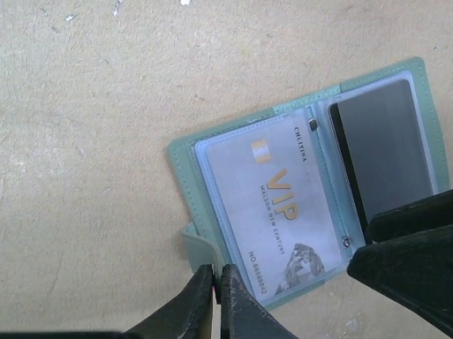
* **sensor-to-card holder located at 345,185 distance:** 0.196 m
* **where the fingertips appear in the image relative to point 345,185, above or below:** below
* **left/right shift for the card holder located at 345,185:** right by 0.070 m
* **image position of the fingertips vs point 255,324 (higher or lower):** higher
